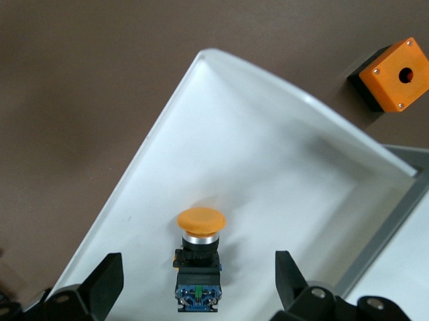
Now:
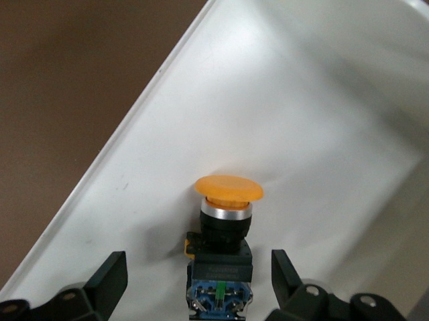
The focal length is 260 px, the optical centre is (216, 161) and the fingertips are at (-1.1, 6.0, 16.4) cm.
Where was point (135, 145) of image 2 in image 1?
[133, 190]
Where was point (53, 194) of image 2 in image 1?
[82, 217]
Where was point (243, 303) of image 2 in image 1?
[216, 299]
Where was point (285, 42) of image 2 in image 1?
[241, 106]
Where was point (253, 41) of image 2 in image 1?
[216, 110]
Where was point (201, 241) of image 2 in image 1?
[183, 258]
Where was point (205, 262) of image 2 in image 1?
[186, 273]
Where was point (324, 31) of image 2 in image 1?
[268, 94]
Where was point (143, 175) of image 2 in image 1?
[141, 210]
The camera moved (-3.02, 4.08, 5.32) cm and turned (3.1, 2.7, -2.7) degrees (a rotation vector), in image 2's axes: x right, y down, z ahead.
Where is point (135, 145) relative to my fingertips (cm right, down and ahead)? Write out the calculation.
Match in image 1: (133, 190)
Lens distortion: small
Corrected for the turn = (133, 190) rotated by (-3.1, -2.7, 2.7) degrees = (117, 201)
Shift in y = 201 - 145 = 56 px
Pixels from centre = 201 - 161 = 40 px
Depth = (focal length * move down - pixels from centre * move ahead) / shift = (260 * 4.08 - 40 * 5.32) / 56 = (1060.8 - 212.8) / 56 = 848 / 56 = 15.1 cm
Right of the camera = (x - centre x) * depth / focal length = (135 - 216) * 15.1 / 260 = -4.7 cm
Down from the camera = (y - centre y) * depth / focal length = (145 - 161) * 15.1 / 260 = -0.9 cm
Offset = (right, down, depth) - fingertips = (-4.7, -0.9, 15.1) - (-1.1, 6.0, 16.4) = (-3.6, -6.9, -1.3) cm
Would closing now pinch that exact spot? no
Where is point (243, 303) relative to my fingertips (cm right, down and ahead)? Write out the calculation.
Match in image 1: (216, 299)
Lens distortion: small
Corrected for the turn = (216, 299) rotated by (-3.1, -2.7, 2.7) degrees = (196, 317)
Shift in x = 196 - 243 = -47 px
Pixels from centre = 196 - 216 = -20 px
Depth = (focal length * move right - pixels from centre * move ahead) / shift = (260 * (-3.02) - (-20) * 5.32) / (-47) = (-785.2 - (-106.4)) / (-47) = -678.8 / (-47) = 14.4 cm
Right of the camera = (x - centre x) * depth / focal length = (243 - 216) * 14.4 / 260 = 1.5 cm
Down from the camera = (y - centre y) * depth / focal length = (303 - 161) * 14.4 / 260 = 7.9 cm
Offset = (right, down, depth) - fingertips = (1.5, 7.9, 14.4) - (-1.1, 6.0, 16.4) = (2.6, 1.9, -2.0) cm
Would closing now pinch that exact spot? maybe
